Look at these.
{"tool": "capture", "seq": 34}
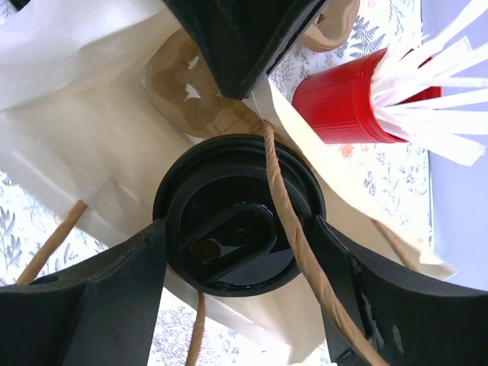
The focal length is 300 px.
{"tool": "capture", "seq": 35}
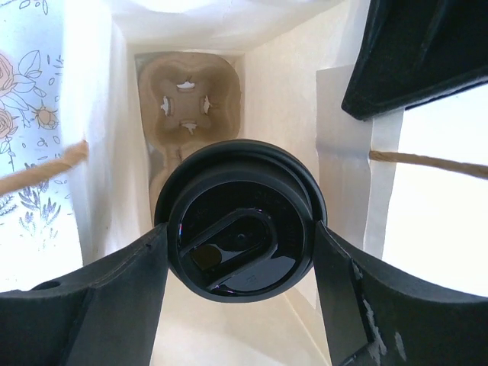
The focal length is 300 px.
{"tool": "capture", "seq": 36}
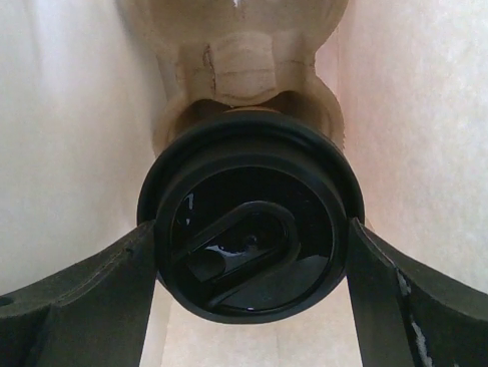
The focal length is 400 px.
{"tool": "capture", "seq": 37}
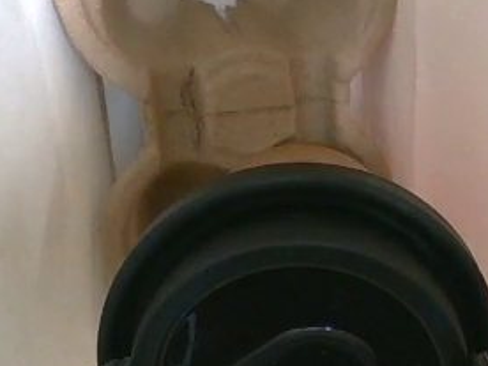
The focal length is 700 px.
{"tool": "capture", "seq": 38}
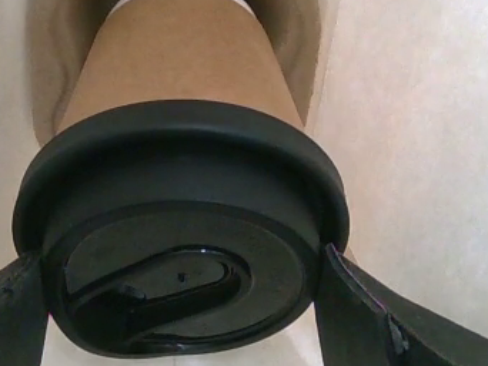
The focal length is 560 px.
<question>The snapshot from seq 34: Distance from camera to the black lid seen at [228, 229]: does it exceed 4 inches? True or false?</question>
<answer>true</answer>
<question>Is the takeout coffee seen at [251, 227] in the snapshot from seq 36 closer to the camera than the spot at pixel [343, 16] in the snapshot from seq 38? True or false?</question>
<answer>true</answer>
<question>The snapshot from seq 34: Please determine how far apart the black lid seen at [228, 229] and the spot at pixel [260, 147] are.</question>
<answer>1.6 inches</answer>
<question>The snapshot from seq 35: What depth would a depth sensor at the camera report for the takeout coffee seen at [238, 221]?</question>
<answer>5.7 inches</answer>
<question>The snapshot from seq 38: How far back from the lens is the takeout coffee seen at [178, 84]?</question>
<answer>5.5 inches</answer>
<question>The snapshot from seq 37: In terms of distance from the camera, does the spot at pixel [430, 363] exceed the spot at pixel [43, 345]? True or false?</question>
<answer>false</answer>
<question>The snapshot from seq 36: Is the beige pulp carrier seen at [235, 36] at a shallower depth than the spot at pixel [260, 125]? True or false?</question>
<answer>false</answer>
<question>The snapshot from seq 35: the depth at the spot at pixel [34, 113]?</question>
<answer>10.7 inches</answer>
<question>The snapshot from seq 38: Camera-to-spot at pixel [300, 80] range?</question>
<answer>9.5 inches</answer>
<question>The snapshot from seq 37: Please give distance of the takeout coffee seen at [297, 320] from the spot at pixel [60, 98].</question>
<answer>5.5 inches</answer>
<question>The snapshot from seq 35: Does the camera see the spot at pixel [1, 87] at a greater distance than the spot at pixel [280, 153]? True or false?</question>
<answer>true</answer>
